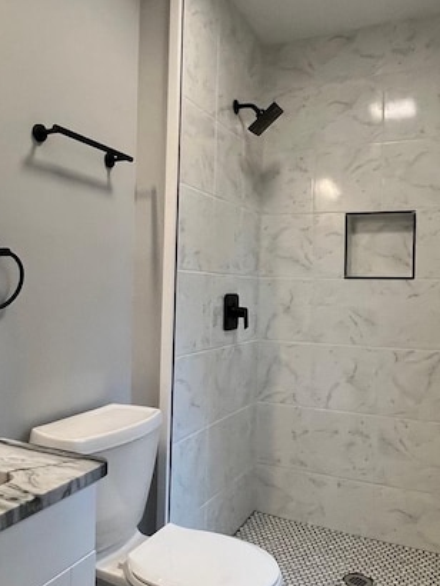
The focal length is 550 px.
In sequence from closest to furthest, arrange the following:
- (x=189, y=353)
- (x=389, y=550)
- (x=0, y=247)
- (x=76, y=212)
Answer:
(x=0, y=247)
(x=76, y=212)
(x=189, y=353)
(x=389, y=550)

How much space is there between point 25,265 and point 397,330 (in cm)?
172

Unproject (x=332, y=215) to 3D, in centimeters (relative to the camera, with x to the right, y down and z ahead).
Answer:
(53, -38, 264)

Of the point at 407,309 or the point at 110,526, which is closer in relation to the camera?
the point at 110,526

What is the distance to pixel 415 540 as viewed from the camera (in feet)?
8.22

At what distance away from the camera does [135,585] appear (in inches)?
55.7

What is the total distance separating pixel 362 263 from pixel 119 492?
1.62m

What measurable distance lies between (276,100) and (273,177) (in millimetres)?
388

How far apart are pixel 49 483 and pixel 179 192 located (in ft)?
3.97

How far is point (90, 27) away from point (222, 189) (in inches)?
32.7

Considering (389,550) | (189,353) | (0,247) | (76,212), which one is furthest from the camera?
(389,550)

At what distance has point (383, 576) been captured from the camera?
224cm

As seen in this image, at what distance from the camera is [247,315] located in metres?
2.58

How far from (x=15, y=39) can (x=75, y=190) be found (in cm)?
45

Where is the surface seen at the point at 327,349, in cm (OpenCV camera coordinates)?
(51, 27, 266)

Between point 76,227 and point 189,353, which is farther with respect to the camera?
point 189,353

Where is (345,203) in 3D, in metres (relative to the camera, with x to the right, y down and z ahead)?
(0.58, -0.43, 2.62)

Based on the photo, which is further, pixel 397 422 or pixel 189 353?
pixel 397 422

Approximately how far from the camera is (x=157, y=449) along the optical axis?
74.2 inches

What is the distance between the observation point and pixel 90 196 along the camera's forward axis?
5.75 ft

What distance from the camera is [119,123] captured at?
189cm

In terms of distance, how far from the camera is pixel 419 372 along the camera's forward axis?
2.49 meters

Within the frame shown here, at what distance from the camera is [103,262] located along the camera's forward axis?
1.82 metres
